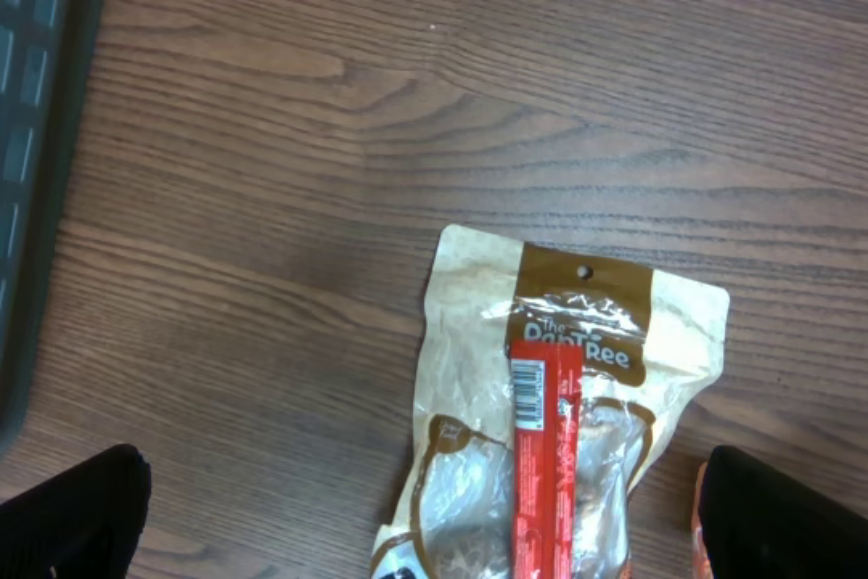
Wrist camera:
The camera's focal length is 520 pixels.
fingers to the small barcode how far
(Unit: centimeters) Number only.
16.3
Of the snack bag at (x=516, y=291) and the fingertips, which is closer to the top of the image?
the snack bag at (x=516, y=291)
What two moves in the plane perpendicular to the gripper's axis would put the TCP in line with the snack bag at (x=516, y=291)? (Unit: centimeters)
5.1 right, 4.5 down
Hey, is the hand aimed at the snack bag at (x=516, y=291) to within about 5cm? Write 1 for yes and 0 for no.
0
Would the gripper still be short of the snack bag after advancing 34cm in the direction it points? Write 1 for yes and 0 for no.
0
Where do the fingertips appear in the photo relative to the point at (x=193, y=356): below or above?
below
